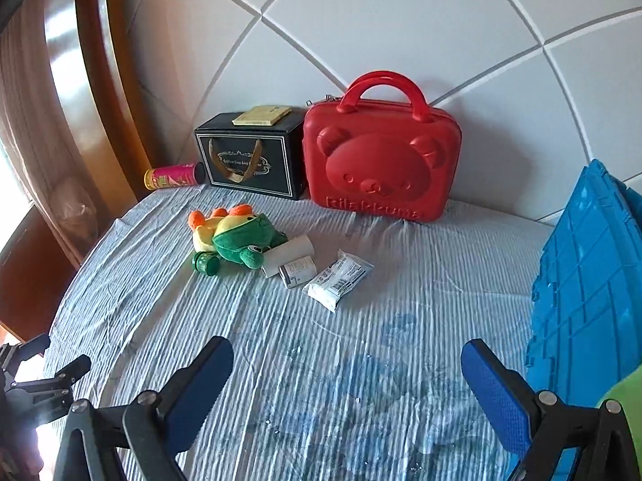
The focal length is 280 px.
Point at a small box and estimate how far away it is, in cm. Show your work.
Location: (299, 273)
Edge pixels: (281, 278), (315, 265)
Span in pixels = sqrt((315 - 281)^2 + (278 - 265)^2) = 36 px
True span: about 6.3 cm
Depth = focal length * true span / span in pixels = 280 * 6.3 / 36 = 49.0 cm
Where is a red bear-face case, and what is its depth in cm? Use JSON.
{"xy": [382, 154], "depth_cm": 45.3}
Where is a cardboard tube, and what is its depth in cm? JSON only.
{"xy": [290, 249], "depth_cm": 49.3}
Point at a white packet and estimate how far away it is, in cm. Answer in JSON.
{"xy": [339, 282], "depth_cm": 46.7}
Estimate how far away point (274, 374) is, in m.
0.386
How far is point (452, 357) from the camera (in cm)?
40.2
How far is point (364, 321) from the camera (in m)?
0.447
